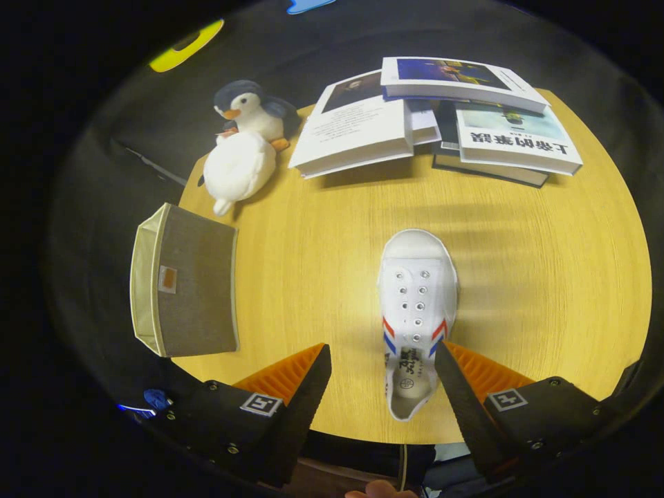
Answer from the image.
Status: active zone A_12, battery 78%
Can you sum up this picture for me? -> A gripper with two orange-padded jaws is poised over a wooden table holding a white shoe, some books, a fabric box and plush toys.
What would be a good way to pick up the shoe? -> Grip it gently by both sides.
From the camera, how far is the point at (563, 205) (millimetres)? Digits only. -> 186
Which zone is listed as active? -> A_12
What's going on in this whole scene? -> A wide-angle view looks down on a light wooden table with a white lace-less shoe between two black and orange gripper jaws. Several books are stacked at the far side, with a penguin plush and a white plush shape to their left. A grey-brown fabric storage box sits at the left edge, and the surroundings are dark.
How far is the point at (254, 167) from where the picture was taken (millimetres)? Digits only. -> 370
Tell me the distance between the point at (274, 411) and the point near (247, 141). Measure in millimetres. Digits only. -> 448
